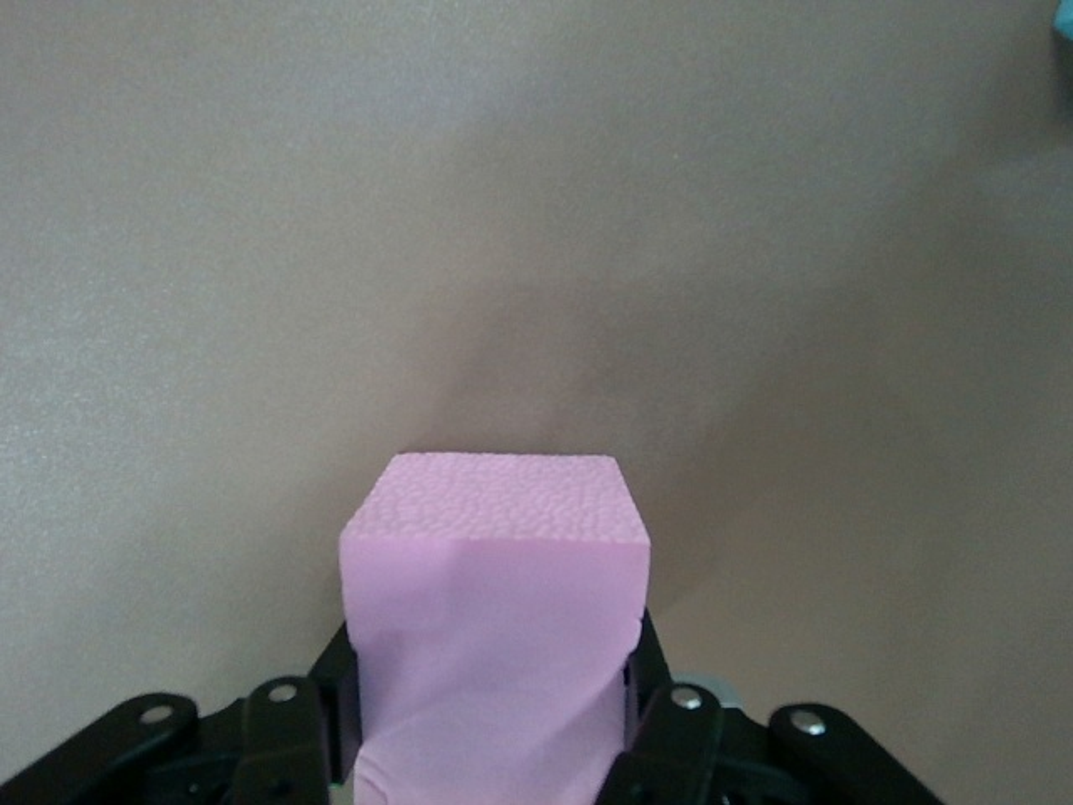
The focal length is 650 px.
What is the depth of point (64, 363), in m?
0.156
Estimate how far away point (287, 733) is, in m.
0.101
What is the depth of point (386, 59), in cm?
15.5
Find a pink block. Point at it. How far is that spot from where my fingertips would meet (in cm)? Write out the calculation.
Where the fingertips would meet: pixel (500, 655), depth ≈ 16.4 cm
Pink block: pixel (497, 569), depth ≈ 12.7 cm
Forward = object depth - fingertip depth = 12.7 - 16.4 = -3.7 cm
Right of the fingertips ≈ 0.2 cm
Down from the fingertips ≈ -3.1 cm
Total distance = sqrt(forward^2 + right^2 + down^2) = sqrt((-3.7)^2 + 0.2^2 + (-3.1)^2) = 4.8 cm
